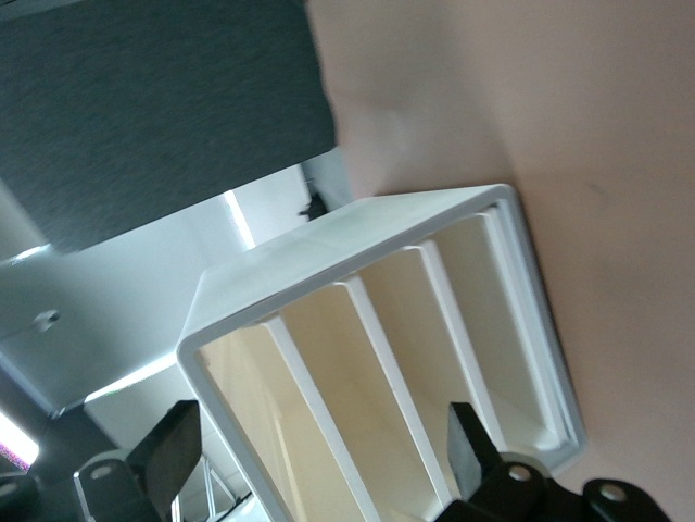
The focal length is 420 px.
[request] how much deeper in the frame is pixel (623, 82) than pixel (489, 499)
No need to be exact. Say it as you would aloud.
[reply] Fourteen centimetres
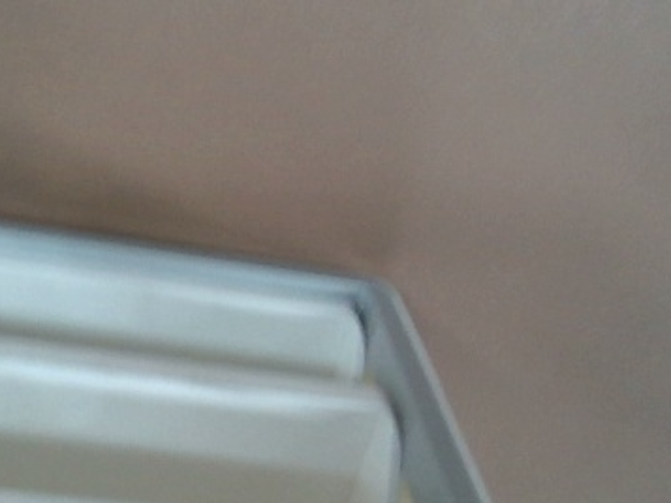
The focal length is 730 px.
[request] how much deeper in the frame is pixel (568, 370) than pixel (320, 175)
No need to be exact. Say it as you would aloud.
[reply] Five centimetres
